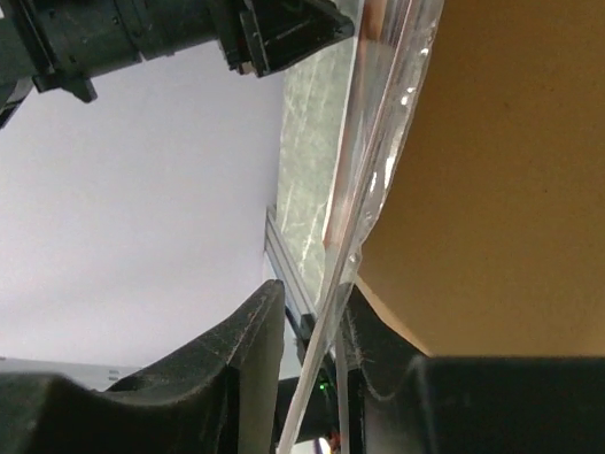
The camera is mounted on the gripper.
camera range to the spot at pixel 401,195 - 0.327 m
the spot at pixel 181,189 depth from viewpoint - 0.654 m
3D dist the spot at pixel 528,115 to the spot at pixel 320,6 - 0.197 m
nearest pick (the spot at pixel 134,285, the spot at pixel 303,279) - the spot at pixel 303,279
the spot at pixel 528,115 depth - 0.211 m
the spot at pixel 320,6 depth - 0.352 m
